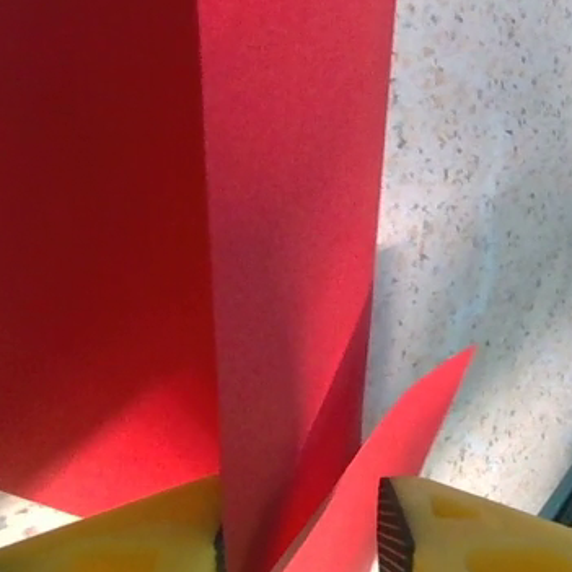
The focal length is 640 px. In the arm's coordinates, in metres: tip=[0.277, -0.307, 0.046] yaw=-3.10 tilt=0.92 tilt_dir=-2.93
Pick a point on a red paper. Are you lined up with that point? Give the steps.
Red paper: pixel (110, 211)
Spot straight below the gripper: (288, 492)
Error right in the image ≈ -0.021 m
Error up in the image ≈ 0.047 m
Image right, in the arm's axes = (cos(yaw), sin(yaw)) = (cos(-3.10), sin(-3.10)) = (-0.999, -0.042)
Image up, in the arm's axes = (-sin(yaw), cos(yaw)) = (0.042, -0.999)
Move = error right · image right + error up · image up = -0.021 · (-0.999, -0.042) + 0.047 · (0.042, -0.999) = (0.023, -0.046) m
New position = tip + move = (0.277, -0.307) + (0.023, -0.046) = (0.300, -0.353) m
Distance to move = √(0.023² + (-0.046)²) = 0.051 m
Lined up (within 0.02 m)? 0.051 ≥ 0.02, so no
